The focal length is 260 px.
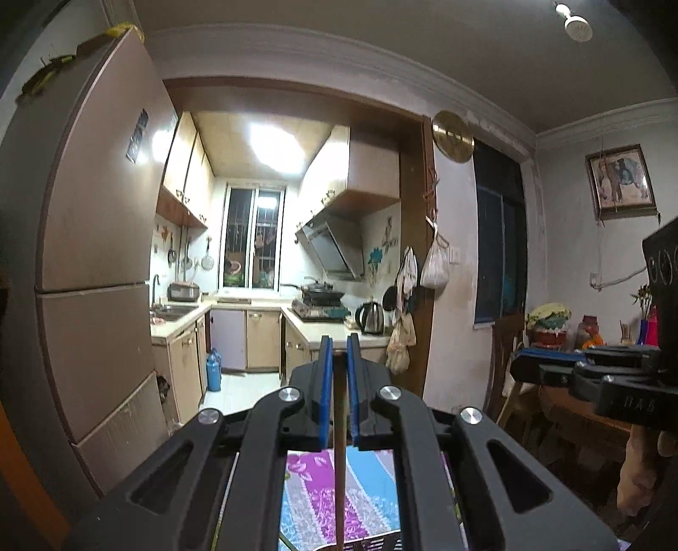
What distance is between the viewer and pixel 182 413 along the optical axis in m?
1.23

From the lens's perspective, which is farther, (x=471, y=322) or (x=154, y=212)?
(x=471, y=322)

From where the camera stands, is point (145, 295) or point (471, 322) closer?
point (145, 295)

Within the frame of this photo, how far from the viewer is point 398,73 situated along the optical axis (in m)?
1.19

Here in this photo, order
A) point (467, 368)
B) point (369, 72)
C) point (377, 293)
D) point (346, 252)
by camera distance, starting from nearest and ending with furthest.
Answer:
point (369, 72) < point (467, 368) < point (377, 293) < point (346, 252)

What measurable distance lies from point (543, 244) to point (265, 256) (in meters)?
3.12

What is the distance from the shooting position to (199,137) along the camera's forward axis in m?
1.74

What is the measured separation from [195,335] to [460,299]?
1.90 metres

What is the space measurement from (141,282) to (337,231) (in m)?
1.55

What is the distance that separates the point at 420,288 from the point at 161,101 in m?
1.45

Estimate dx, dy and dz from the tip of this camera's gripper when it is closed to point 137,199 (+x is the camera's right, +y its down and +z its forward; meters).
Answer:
(-0.648, -0.296, 0.486)

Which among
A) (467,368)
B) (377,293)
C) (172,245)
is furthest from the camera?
(172,245)

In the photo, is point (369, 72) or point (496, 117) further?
point (496, 117)

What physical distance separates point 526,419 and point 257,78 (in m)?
2.41

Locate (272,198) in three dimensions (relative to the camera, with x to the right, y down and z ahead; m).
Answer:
(-0.890, -1.079, 3.224)

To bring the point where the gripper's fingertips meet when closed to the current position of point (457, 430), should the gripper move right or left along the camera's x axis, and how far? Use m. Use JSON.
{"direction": "right", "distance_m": 0.033}

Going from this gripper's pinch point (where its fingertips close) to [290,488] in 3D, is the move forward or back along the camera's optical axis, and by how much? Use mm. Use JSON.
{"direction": "forward", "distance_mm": 273}

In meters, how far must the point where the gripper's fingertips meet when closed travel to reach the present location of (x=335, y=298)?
1.95

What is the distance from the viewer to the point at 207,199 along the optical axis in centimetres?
256.8

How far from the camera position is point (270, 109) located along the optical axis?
3.875 feet

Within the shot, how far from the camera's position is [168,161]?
124.9cm

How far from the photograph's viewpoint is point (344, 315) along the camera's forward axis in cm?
200.4

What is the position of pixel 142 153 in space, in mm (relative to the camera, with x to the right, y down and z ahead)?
(-628, -407, 572)

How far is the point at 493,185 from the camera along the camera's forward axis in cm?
160.0

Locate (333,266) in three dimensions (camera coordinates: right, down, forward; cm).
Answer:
(-5.9, -13.8, 242.2)

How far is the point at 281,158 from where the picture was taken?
8.015ft

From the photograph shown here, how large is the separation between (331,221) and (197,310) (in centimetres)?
138.7
